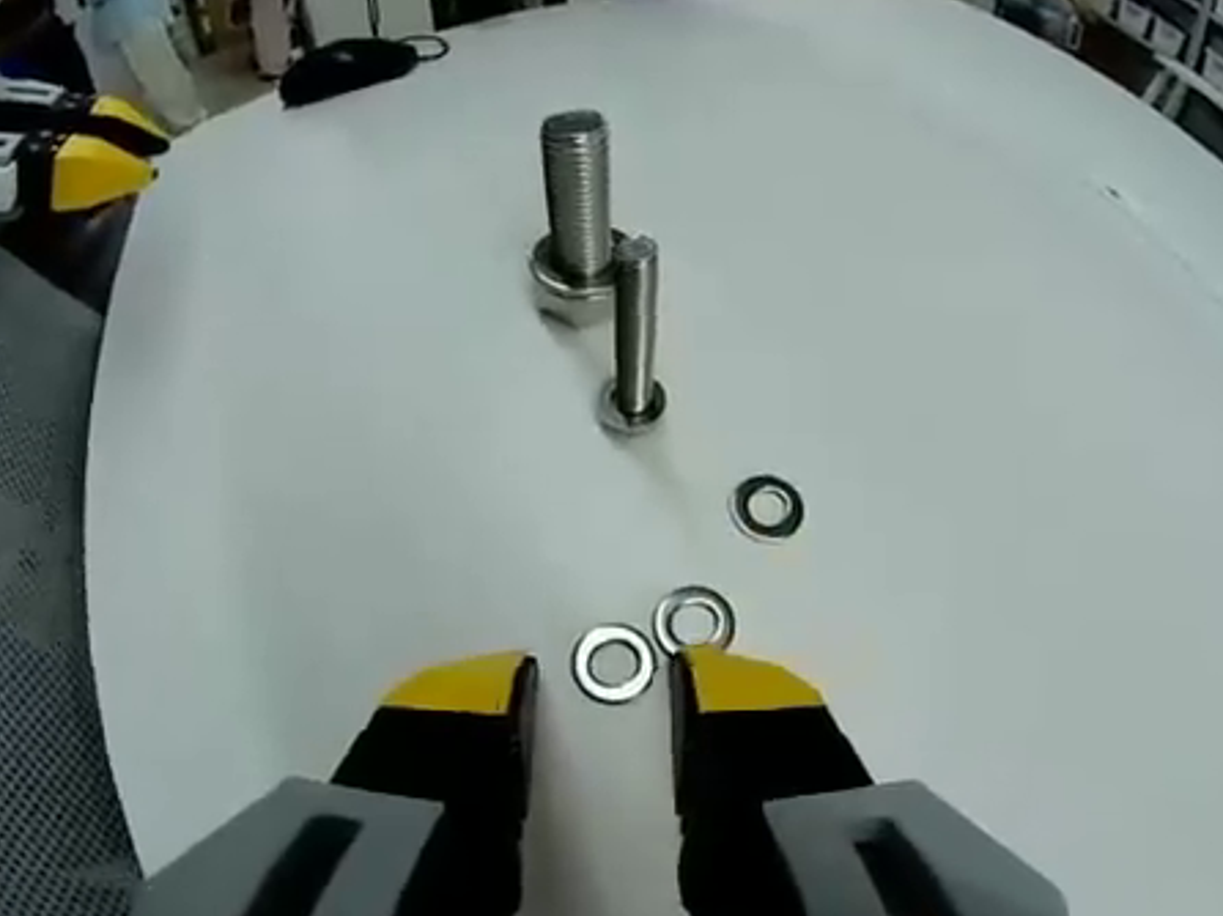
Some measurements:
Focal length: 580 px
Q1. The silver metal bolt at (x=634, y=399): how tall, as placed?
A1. 5.9 cm

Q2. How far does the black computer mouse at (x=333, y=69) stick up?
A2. 3.1 cm

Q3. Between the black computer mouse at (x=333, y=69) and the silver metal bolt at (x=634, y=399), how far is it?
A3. 37.1 cm

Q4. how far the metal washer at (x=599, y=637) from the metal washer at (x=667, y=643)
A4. 1.6 cm

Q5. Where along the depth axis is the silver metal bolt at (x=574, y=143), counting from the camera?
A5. 14.4 cm

